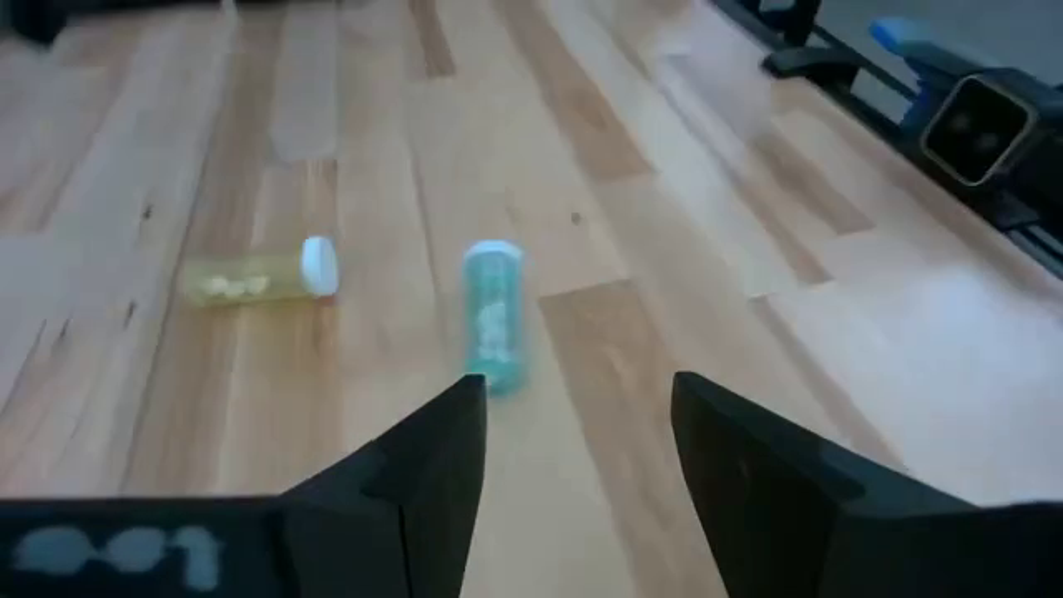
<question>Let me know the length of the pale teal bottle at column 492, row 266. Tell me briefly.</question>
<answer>About 6.5 cm.</answer>
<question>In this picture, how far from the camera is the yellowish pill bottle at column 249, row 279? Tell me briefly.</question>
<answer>Estimated at 24.3 cm.</answer>
